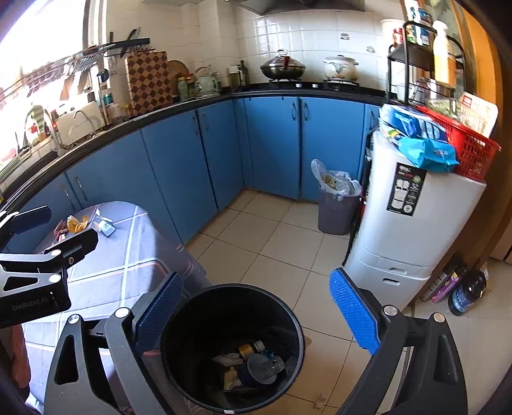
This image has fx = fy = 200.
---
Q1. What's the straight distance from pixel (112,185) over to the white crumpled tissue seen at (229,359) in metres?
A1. 0.742 m

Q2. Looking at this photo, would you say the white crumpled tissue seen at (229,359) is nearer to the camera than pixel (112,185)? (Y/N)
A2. Y

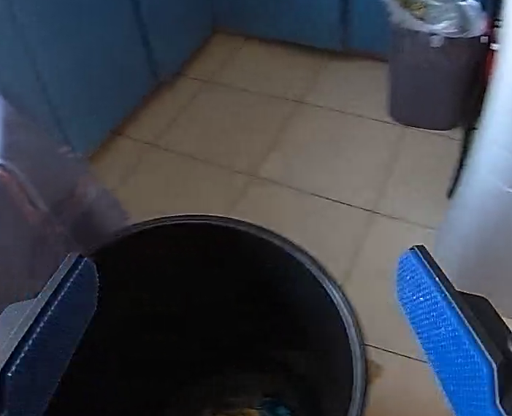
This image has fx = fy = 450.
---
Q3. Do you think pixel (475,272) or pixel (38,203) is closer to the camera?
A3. Pixel (38,203)

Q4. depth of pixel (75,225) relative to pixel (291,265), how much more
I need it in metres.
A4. 0.084 m

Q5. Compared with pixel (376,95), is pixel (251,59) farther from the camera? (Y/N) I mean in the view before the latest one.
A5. Y

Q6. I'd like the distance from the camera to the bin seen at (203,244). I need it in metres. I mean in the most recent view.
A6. 0.326 m

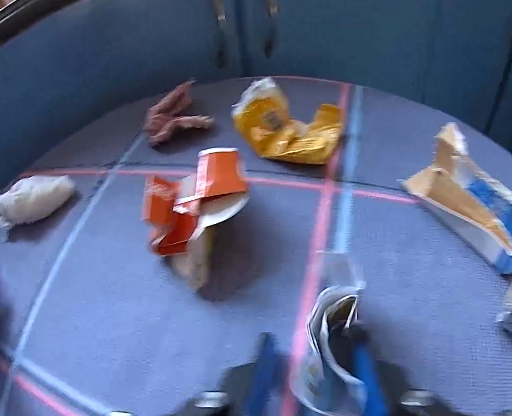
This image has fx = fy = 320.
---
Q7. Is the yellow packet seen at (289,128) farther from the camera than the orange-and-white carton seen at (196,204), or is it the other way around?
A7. The yellow packet

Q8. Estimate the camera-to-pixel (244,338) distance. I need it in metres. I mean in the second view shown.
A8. 0.452 m

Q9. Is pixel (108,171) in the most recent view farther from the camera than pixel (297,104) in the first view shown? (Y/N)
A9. N

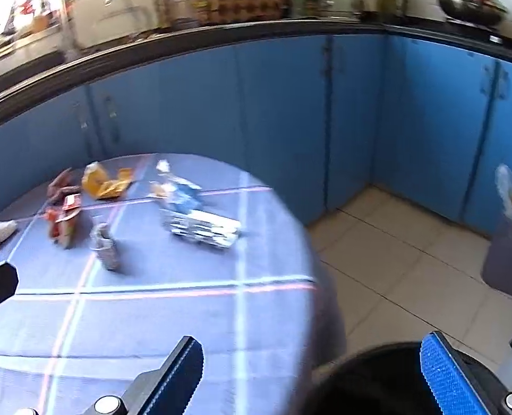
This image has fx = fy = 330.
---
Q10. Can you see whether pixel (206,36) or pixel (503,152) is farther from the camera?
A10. Pixel (503,152)

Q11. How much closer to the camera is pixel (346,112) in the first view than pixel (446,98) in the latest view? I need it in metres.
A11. 0.134 m

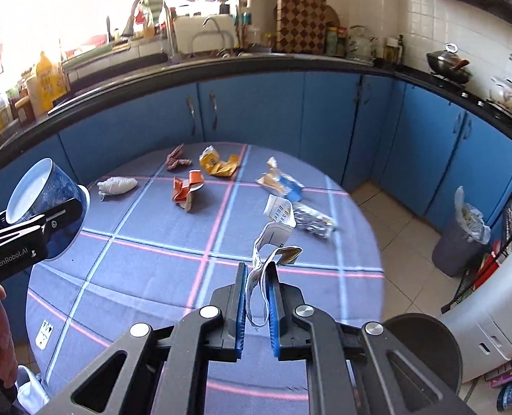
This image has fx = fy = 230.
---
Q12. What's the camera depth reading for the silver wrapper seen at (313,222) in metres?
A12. 0.285 m

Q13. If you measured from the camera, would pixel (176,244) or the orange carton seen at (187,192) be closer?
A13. Pixel (176,244)

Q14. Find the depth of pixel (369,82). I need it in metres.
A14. 0.835 m

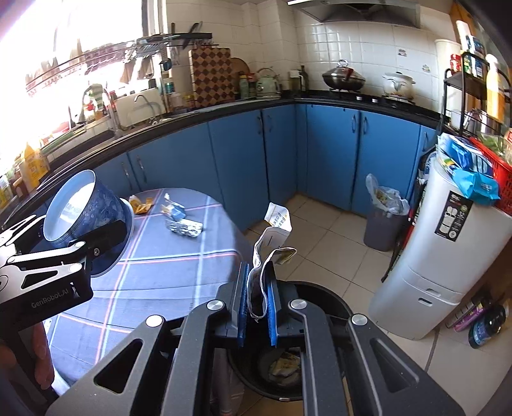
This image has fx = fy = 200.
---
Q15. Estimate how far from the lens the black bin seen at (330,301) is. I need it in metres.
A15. 0.324 m

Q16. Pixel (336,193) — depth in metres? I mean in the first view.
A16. 0.943 m

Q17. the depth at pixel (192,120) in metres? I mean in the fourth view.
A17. 0.754 m

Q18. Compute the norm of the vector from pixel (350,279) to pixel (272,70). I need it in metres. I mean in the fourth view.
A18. 0.717 m

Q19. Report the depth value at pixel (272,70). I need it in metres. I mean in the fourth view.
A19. 0.852 m

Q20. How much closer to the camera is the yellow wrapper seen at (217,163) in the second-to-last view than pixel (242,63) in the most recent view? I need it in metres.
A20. 0.871 m

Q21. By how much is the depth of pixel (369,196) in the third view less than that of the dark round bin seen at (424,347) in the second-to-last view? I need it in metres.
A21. 0.081 m

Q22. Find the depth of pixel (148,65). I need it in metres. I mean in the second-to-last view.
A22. 0.768 m

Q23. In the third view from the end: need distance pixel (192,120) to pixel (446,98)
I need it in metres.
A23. 0.911 m

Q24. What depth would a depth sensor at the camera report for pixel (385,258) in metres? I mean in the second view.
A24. 0.892 m

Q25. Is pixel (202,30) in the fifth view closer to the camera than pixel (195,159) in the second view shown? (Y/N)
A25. Y

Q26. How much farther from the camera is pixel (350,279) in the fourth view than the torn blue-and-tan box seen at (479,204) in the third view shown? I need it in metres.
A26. 0.925 m

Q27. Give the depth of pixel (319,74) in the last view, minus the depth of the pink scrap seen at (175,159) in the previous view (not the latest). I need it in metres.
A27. 0.913 m

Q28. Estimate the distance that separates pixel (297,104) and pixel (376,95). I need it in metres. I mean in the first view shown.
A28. 0.728 m

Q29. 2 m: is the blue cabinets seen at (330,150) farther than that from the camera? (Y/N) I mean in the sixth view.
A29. N

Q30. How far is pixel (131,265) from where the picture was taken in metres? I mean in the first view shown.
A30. 0.285 m

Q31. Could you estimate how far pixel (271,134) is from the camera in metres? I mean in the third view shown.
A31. 0.205 m

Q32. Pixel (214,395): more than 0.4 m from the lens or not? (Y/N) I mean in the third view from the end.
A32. N

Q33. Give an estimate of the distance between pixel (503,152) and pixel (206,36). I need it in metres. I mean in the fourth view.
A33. 1.047 m

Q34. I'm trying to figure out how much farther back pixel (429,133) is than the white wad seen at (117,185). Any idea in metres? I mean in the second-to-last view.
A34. 0.516 m

